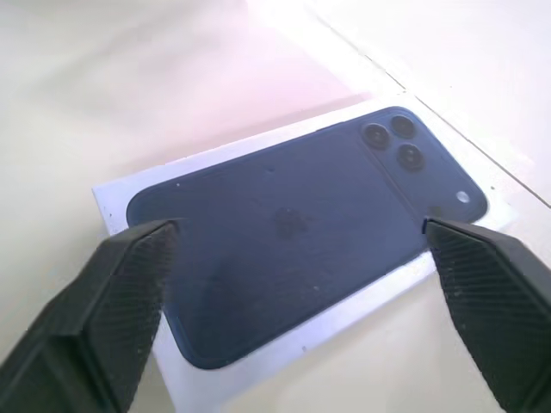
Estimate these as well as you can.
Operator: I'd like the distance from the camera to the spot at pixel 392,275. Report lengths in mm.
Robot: About 136 millimeters from the camera.
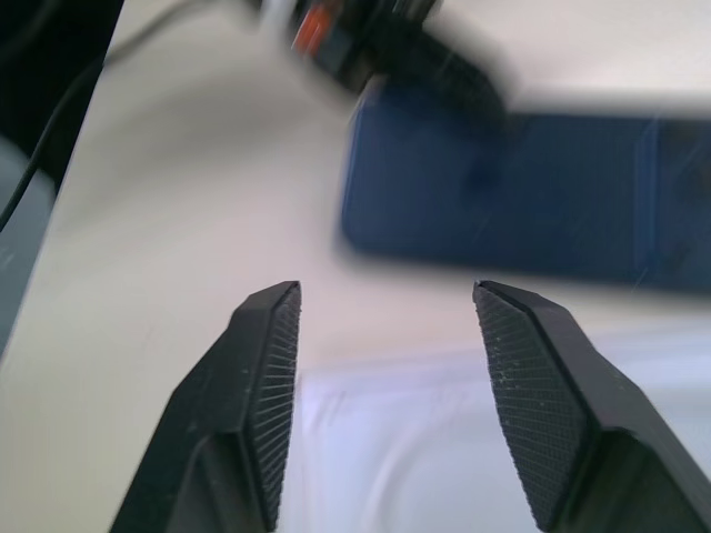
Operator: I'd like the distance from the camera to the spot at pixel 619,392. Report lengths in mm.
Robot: About 60 millimeters from the camera.
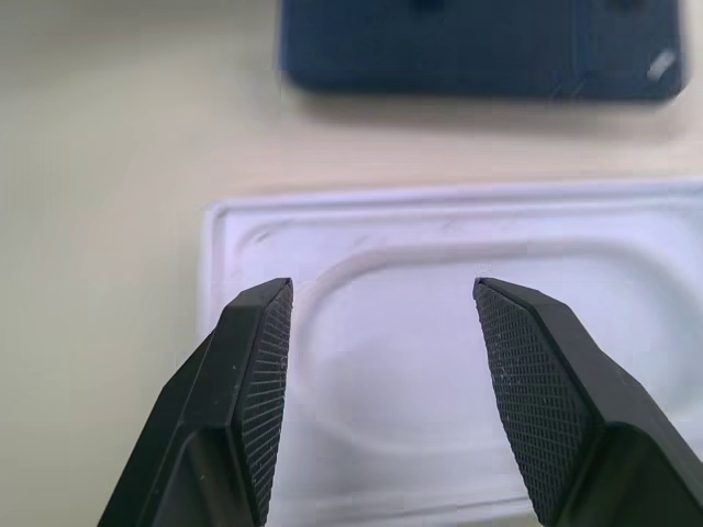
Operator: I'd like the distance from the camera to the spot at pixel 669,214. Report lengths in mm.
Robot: About 169 millimeters from the camera.
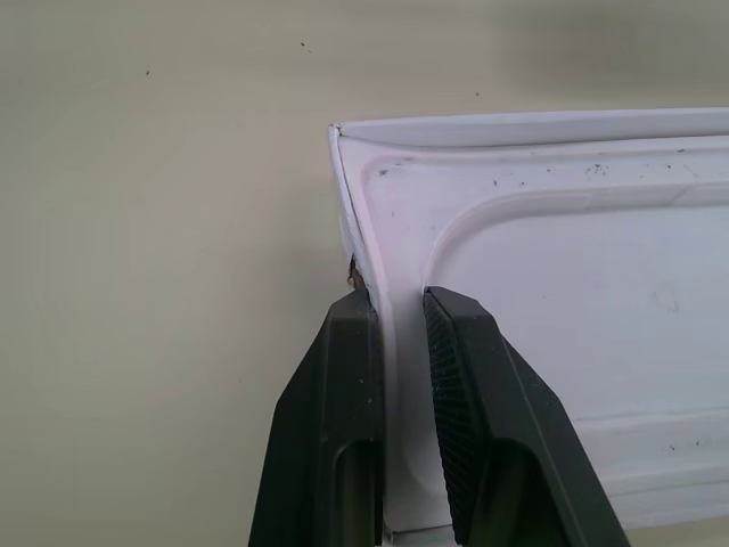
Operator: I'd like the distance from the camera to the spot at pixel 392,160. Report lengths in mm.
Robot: About 112 millimeters from the camera.
